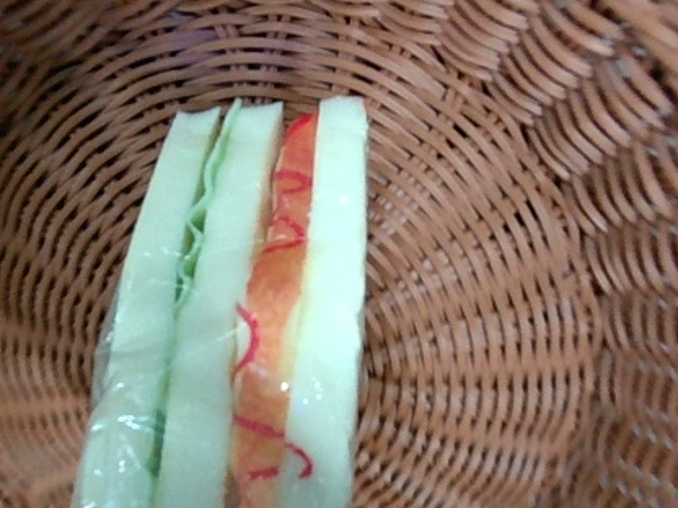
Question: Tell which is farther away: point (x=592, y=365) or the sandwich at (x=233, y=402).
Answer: point (x=592, y=365)

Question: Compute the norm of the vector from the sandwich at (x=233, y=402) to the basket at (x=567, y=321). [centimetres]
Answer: approximately 12.2 centimetres

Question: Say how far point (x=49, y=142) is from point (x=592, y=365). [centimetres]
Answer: approximately 18.3 centimetres

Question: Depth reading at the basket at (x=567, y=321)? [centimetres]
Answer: approximately 19.4 centimetres

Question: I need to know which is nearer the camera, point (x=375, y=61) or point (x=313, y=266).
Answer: point (x=313, y=266)

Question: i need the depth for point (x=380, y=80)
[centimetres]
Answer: approximately 18.6 centimetres

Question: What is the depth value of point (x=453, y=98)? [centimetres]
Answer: approximately 18.5 centimetres

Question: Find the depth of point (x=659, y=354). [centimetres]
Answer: approximately 17.9 centimetres

